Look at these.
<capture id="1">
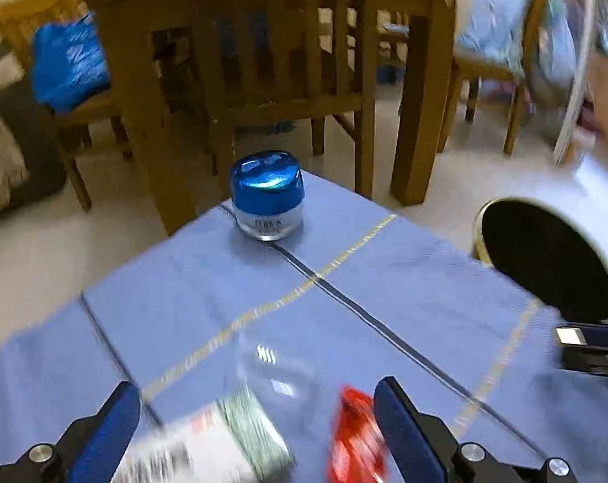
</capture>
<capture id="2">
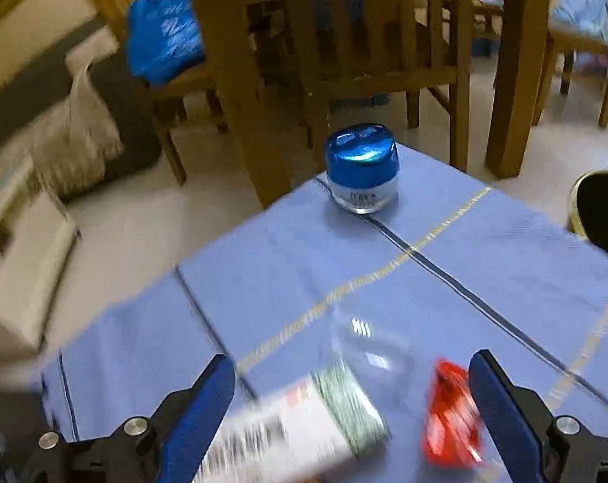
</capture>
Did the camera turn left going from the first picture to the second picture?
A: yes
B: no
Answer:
A
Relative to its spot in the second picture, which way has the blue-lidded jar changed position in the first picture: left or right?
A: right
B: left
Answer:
B
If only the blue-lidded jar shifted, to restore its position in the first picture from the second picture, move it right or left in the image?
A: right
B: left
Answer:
B
